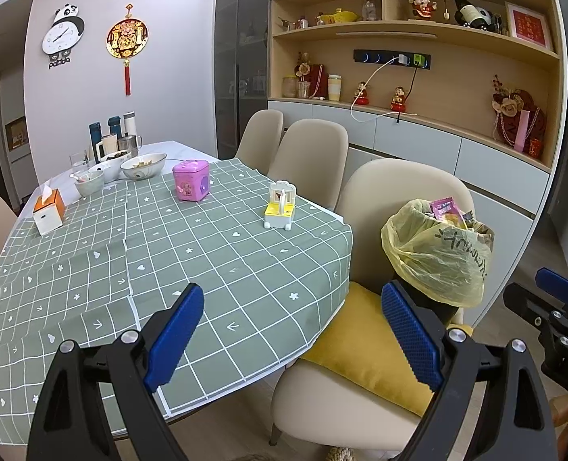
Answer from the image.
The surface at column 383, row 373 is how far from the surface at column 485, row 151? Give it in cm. 84.8
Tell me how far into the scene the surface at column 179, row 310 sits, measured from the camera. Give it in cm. 9.1
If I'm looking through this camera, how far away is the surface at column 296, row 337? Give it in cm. 30.0
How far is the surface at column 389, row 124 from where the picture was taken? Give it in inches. 37.7
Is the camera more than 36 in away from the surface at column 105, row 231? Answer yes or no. no
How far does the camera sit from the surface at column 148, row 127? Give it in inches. 70.0
